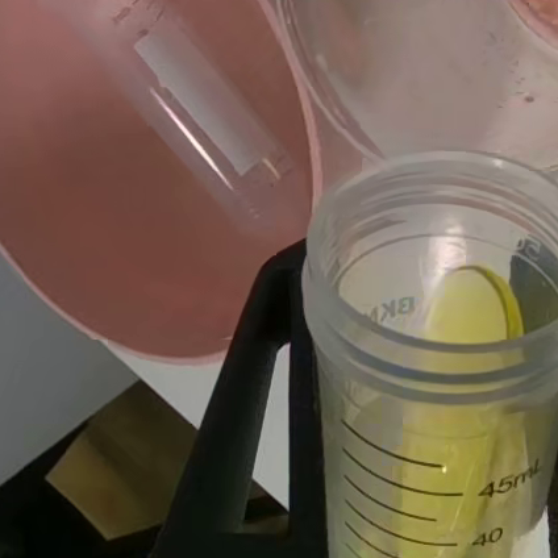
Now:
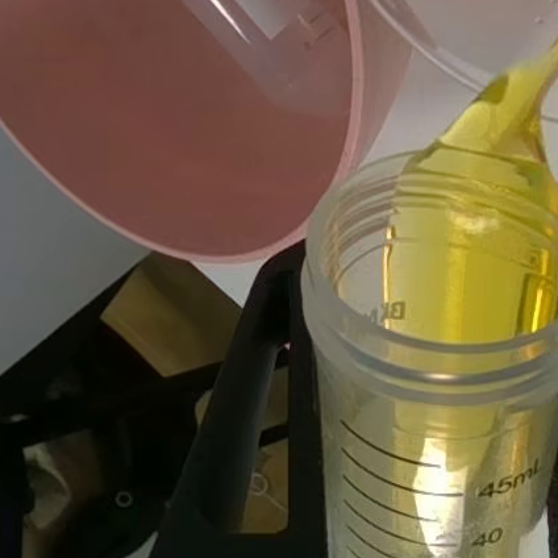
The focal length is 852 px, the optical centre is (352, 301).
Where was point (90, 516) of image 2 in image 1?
out of view
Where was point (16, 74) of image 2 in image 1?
[17, 204]
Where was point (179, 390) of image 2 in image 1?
[119, 555]
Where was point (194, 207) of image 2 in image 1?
[168, 319]
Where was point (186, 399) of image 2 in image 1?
out of view
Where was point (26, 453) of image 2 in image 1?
out of view
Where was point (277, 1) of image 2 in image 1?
[248, 145]
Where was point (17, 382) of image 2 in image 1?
out of view
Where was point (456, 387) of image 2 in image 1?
moved
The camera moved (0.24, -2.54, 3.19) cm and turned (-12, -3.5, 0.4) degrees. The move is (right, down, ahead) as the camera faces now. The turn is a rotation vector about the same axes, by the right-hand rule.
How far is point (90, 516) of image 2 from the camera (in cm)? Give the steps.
In image 1: out of view, so can't triangulate
Depth ~ 108.3 cm
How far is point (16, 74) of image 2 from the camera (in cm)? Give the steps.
In image 1: (17, 204)
Lens distortion: small
With the camera's turn undone = (17, 204) rotated by (12, 3.5, -0.4) degrees = (61, 23)
Shift in y = 23 - 74 = -51 px
Pixels from centre = 23 - 301 = -278 px
Depth = (focal length * move down - pixels from centre * move ahead) / shift = (852 * (-2.54) - (-278) * 3.19) / (-51) = (-2164.08 - (-886.82)) / (-51) = -1277.26 / (-51) = 25.0 cm
